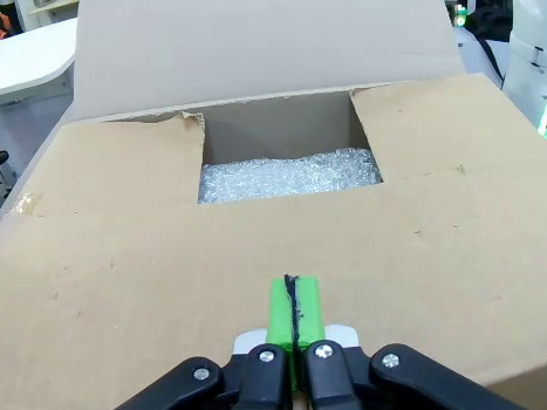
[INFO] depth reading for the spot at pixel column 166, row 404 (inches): 3.5
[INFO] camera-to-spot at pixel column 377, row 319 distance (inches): 6.4
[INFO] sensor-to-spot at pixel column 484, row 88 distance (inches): 11.9
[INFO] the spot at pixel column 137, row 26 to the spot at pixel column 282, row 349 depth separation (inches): 9.7
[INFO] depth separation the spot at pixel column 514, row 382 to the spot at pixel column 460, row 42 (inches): 63.3
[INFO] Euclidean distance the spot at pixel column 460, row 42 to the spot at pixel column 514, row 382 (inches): 77.5
